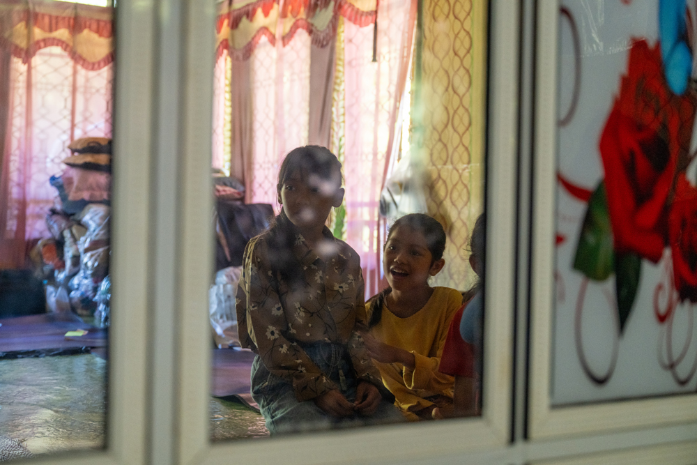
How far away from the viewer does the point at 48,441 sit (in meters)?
0.88

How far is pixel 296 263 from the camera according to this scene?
103 cm

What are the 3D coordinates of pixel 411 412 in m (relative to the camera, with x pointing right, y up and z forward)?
(0.11, -0.32, 1.05)

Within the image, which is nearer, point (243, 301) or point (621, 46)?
point (243, 301)

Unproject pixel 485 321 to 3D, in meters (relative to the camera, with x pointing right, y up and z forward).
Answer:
(0.24, -0.16, 1.06)

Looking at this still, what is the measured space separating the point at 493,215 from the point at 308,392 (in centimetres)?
44

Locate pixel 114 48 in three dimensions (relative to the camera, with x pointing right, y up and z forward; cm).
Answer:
(-32, 26, 83)

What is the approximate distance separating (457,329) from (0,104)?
2.74 ft

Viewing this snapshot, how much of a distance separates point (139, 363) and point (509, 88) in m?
0.75

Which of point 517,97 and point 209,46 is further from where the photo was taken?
point 517,97

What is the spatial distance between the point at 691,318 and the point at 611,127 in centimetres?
44

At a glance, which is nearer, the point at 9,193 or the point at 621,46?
the point at 9,193

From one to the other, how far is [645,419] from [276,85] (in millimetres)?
942

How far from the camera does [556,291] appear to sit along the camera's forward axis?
110 centimetres

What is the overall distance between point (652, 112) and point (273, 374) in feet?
2.92

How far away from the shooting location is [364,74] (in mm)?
1158

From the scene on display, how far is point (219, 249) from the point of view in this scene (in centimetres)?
90

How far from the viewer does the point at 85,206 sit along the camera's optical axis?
0.87m

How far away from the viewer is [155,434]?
83 cm

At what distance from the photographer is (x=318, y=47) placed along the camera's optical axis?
3.61 ft

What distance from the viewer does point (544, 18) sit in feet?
3.52
